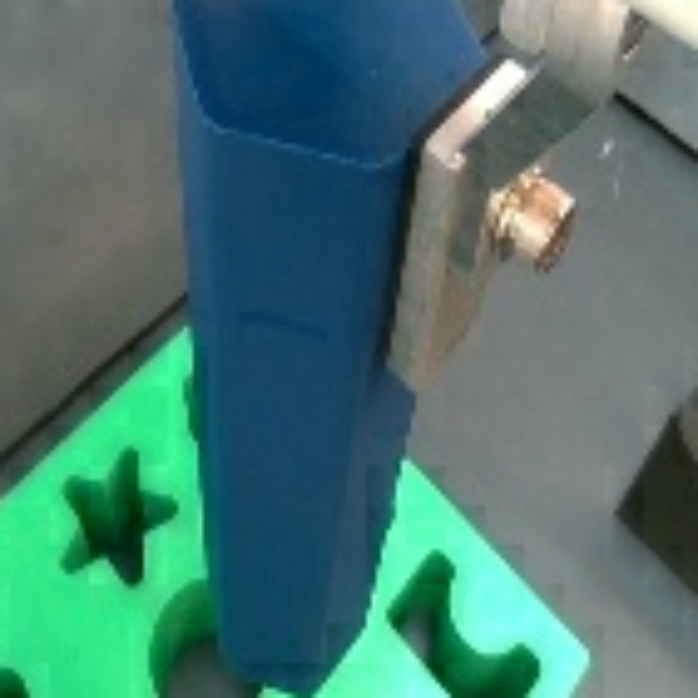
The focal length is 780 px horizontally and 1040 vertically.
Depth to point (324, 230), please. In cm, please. about 12.8 centimeters
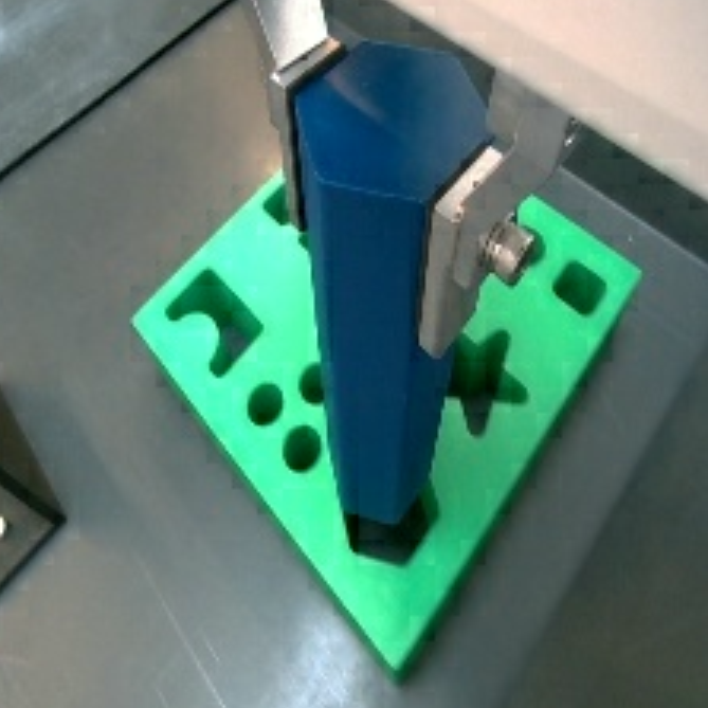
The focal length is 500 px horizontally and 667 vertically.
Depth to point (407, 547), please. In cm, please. about 25.2 centimeters
